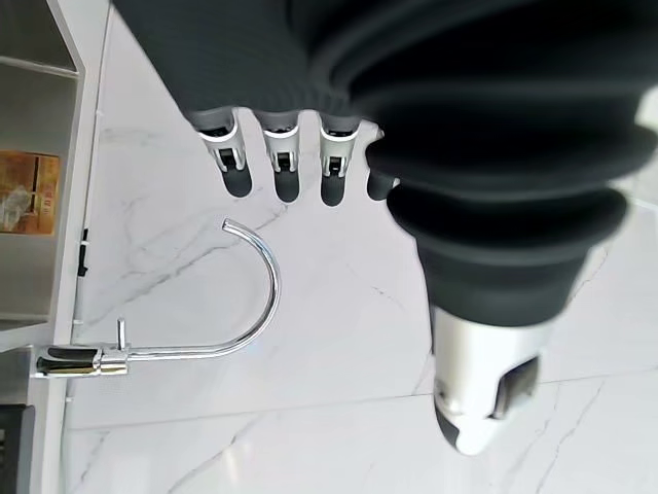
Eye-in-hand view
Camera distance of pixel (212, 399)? Depth: 0.595 m.
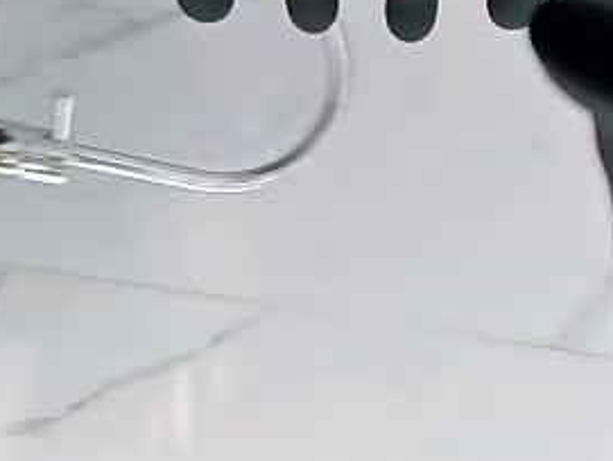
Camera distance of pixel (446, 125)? Depth: 0.756 m.
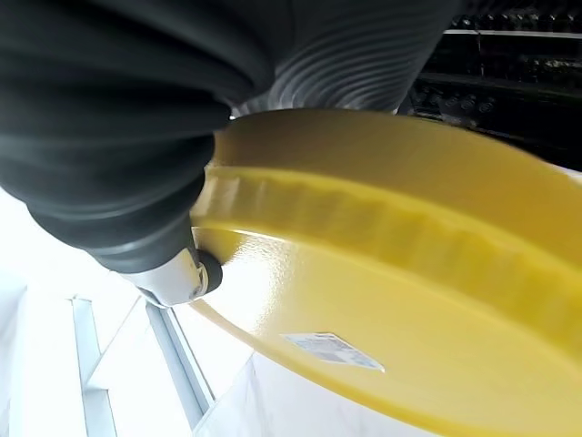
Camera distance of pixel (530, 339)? Depth: 0.061 m.
